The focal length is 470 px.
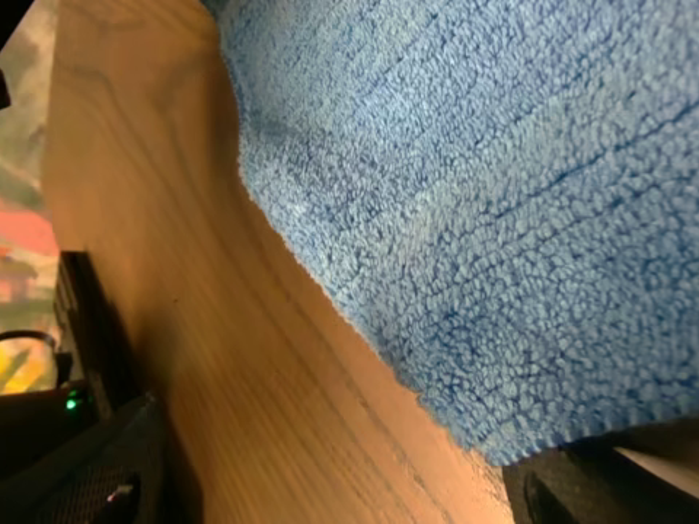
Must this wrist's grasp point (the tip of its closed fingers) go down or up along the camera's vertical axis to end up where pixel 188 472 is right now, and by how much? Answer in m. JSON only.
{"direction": "down", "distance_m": 0.067}

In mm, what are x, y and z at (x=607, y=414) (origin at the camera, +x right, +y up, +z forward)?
(44, -26, 82)

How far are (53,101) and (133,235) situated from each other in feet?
1.445

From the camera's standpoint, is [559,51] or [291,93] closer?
[559,51]

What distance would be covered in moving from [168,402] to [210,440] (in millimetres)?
54

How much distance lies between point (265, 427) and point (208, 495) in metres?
0.063

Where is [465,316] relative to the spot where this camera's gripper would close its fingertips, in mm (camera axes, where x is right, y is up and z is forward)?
(29, 23, 6)

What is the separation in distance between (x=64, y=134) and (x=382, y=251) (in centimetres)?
54.9

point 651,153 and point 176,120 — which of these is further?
point 176,120

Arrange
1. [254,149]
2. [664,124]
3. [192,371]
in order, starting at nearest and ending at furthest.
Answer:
[664,124] → [254,149] → [192,371]

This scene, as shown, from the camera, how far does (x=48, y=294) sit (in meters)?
1.037

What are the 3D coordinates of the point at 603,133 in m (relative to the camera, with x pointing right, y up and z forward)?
(0.044, 0.022, 0.083)

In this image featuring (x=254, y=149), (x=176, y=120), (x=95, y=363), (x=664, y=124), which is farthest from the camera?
(x=95, y=363)

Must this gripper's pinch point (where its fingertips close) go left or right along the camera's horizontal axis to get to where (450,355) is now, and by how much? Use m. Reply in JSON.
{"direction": "right", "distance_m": 0.026}

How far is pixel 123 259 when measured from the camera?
12.70 inches

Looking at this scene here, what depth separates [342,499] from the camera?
0.138 meters

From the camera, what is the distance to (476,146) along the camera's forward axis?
0.103 metres

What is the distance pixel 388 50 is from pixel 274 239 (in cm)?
7.6

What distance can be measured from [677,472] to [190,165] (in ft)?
0.728

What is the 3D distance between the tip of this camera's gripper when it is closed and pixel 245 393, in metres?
0.098

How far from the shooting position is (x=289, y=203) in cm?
14.5

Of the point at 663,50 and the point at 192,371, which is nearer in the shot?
the point at 663,50

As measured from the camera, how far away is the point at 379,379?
12.8 cm

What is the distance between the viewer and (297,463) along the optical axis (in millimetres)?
156

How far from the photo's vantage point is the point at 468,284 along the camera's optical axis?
0.100 meters

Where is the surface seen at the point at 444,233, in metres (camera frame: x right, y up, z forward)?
(0.021, 0.006, 0.106)

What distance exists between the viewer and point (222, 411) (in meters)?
0.199
